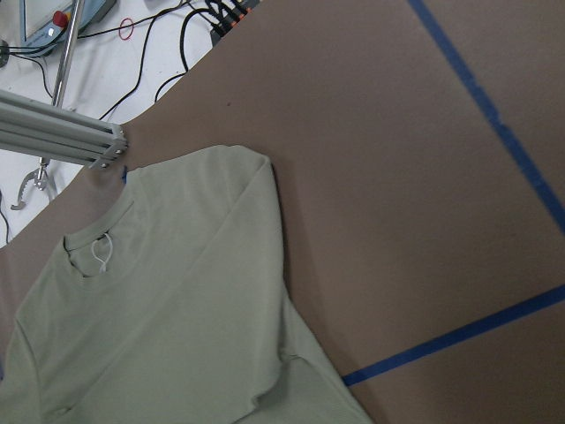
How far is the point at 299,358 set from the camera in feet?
1.271

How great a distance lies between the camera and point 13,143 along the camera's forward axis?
18.02 inches

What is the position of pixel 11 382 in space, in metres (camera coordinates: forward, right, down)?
(0.648, -0.434, 0.274)

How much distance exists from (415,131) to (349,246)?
120mm

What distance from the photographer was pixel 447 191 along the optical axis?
344 millimetres

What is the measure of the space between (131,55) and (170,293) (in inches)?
18.62

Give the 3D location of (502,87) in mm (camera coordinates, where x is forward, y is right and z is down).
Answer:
(330, 177, -100)

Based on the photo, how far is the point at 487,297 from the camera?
0.321 meters

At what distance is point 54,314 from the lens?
60.7 cm

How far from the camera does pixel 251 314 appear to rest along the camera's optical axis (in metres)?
0.428

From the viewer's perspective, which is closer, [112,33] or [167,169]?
[167,169]

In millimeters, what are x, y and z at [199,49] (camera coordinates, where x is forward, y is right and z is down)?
(645, -132, -254)

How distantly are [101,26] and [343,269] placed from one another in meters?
0.710

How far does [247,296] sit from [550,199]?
11.37 inches

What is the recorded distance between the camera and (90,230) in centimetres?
58.0

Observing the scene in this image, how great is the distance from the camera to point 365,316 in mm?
368

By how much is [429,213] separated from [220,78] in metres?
0.288

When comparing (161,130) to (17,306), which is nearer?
(161,130)

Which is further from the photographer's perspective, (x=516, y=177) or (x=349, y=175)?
(x=349, y=175)

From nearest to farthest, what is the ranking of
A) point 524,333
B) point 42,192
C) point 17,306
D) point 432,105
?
1. point 524,333
2. point 432,105
3. point 17,306
4. point 42,192

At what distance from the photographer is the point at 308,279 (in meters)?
0.402

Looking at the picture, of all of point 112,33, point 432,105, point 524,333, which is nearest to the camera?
point 524,333

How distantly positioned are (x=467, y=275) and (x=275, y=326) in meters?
0.176
